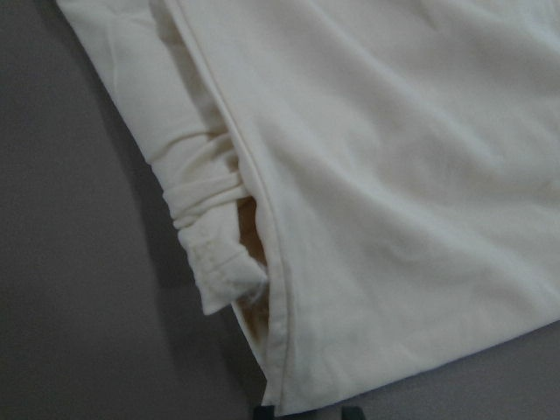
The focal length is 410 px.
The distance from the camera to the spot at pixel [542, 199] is 18.5 centimetres.
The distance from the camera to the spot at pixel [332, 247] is 14.8 centimetres.
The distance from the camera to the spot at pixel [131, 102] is 14.3 centimetres.
